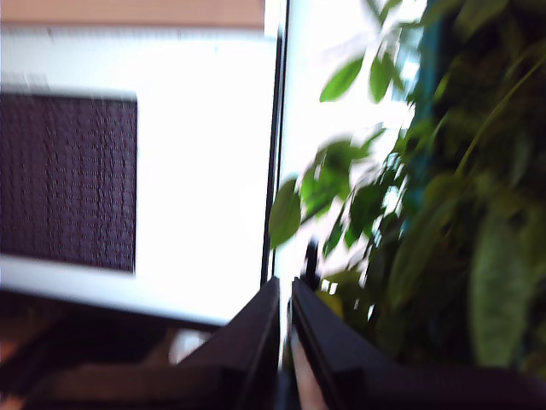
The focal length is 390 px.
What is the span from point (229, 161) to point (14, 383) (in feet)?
1.34

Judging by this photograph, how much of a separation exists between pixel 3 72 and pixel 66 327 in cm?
38.8

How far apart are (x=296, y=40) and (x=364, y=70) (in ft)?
0.30

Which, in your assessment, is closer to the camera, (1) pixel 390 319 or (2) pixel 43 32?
(1) pixel 390 319

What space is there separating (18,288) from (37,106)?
0.749 feet

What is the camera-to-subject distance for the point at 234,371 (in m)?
0.07

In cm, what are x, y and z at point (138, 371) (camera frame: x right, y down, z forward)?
(-2.0, 2.4, 5.7)

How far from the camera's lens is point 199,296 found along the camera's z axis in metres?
0.44

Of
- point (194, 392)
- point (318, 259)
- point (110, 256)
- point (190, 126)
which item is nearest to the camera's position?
point (194, 392)

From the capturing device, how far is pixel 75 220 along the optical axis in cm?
45.7

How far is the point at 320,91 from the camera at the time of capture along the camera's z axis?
19.50 inches

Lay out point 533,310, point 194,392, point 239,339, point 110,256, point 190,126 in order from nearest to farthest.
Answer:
point 194,392 → point 239,339 → point 533,310 → point 190,126 → point 110,256

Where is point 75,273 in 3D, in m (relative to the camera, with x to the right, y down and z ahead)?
(-0.244, 0.083, 0.469)

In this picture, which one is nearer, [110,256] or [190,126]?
[190,126]

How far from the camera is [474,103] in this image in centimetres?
44.2

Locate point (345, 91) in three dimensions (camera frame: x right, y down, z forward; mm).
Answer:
(86, -144, 492)

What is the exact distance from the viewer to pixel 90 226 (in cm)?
45.4

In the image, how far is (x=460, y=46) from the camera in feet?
1.45

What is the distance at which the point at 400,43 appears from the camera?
0.47 m

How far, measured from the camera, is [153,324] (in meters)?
0.46

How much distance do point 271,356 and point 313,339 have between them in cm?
2.2

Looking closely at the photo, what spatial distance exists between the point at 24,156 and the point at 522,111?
0.54m

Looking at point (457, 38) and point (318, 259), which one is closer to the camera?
point (457, 38)
